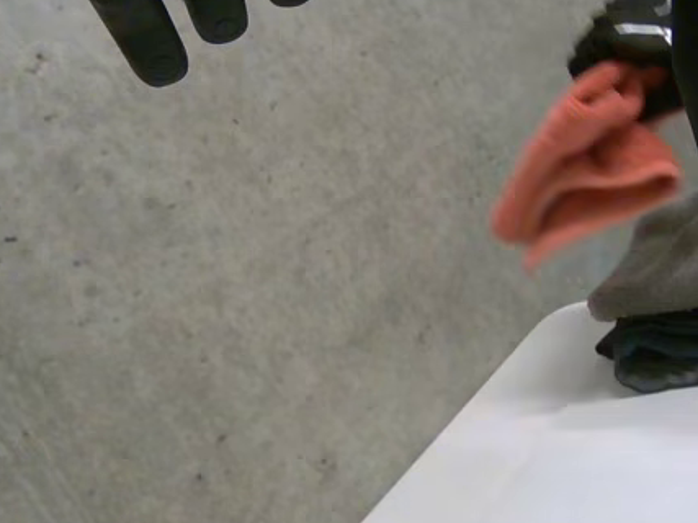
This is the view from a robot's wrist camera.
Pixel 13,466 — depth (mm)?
551
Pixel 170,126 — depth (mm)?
695
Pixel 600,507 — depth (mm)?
481
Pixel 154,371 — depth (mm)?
628
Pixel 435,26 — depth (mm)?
977
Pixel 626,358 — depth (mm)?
581
